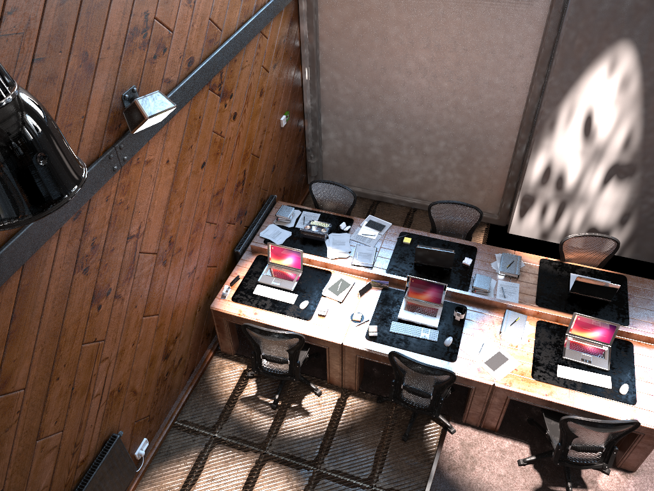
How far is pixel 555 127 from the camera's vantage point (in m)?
6.01

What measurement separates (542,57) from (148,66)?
13.1 feet

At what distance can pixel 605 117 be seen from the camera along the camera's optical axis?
18.9ft

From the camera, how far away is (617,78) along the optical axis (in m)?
5.47

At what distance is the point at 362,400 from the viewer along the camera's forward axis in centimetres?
562

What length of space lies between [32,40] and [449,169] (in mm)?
5227

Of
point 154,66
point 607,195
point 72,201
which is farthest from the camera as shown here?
point 607,195

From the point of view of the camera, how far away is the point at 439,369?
461 centimetres

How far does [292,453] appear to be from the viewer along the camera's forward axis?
5.23 meters

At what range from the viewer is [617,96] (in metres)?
5.58

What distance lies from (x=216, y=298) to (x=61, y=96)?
2.77 m

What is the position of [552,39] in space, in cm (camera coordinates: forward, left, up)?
(569, -227, 206)

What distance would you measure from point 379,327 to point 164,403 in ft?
7.01

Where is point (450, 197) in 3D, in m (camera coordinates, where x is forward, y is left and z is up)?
(7.47, -1.63, 0.64)

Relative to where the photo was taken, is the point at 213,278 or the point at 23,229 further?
the point at 213,278

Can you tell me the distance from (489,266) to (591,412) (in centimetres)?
174

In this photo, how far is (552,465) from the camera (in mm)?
5089

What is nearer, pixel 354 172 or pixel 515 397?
pixel 515 397

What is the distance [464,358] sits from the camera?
507 cm

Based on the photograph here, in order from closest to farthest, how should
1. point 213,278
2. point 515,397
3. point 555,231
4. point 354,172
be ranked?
point 515,397, point 213,278, point 555,231, point 354,172

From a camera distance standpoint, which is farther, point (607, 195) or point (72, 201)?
point (607, 195)

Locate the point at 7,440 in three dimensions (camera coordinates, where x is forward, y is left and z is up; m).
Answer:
(3.46, 1.95, -1.19)

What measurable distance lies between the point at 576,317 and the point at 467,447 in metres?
1.55
